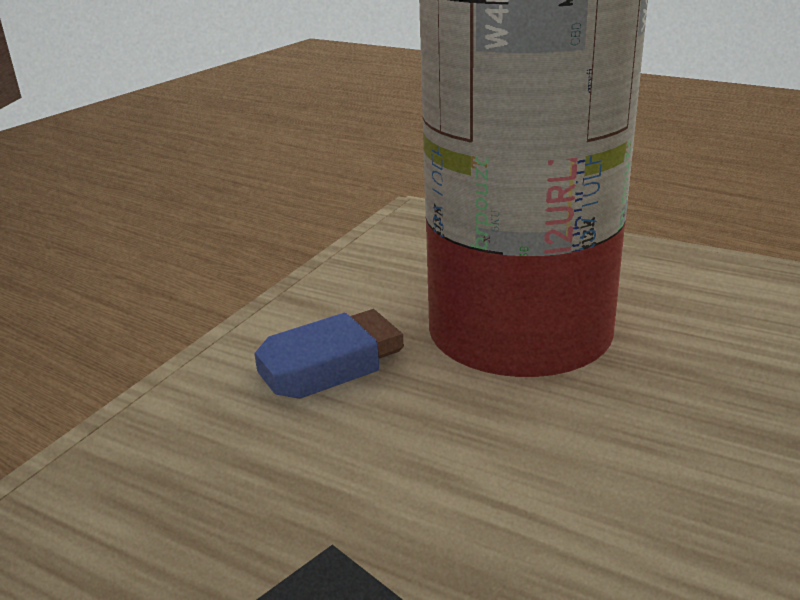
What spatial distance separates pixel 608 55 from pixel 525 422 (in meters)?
0.098

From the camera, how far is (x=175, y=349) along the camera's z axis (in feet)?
7.798

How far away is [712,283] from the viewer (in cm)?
28.6

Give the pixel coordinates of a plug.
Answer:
(326, 353)

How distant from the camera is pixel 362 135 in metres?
4.083

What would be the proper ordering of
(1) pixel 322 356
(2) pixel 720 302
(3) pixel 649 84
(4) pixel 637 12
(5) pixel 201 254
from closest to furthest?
(4) pixel 637 12, (1) pixel 322 356, (2) pixel 720 302, (5) pixel 201 254, (3) pixel 649 84

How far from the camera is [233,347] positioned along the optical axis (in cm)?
26.3

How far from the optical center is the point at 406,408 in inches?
9.06

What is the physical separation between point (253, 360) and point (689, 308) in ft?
0.476

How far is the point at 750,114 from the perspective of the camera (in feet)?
13.504

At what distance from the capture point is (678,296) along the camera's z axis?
27.9 cm

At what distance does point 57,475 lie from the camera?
211 mm

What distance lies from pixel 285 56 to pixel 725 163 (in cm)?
334.5

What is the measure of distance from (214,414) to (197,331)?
2301 mm

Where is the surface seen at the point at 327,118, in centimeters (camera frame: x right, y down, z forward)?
(-39.0, -97.7, 437.0)

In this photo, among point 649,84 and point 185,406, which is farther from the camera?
point 649,84

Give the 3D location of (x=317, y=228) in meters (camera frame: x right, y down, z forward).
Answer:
(-0.315, -0.273, 3.098)

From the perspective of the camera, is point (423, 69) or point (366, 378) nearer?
point (423, 69)
